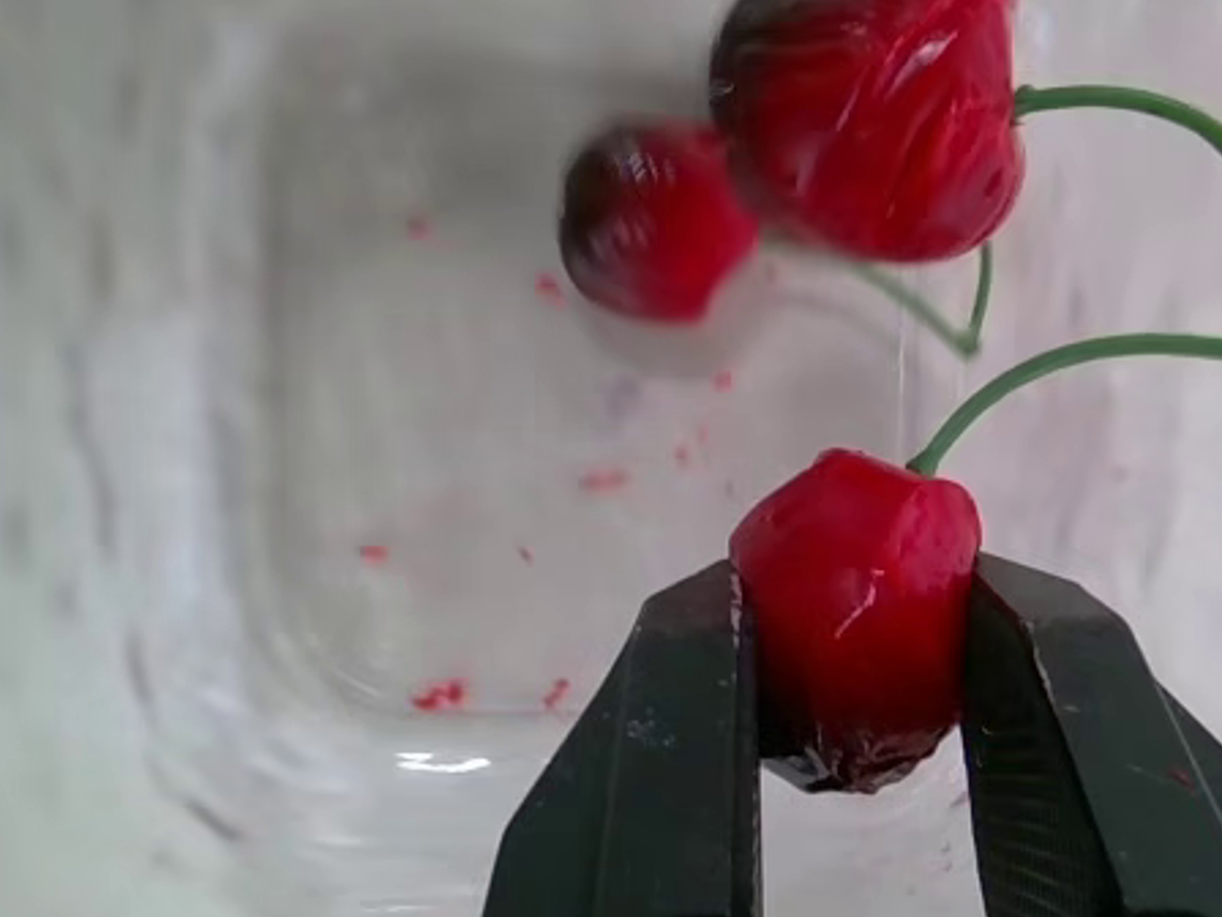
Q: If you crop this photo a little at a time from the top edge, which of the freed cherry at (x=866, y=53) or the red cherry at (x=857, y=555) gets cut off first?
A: The freed cherry.
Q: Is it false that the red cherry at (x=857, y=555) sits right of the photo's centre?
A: No.
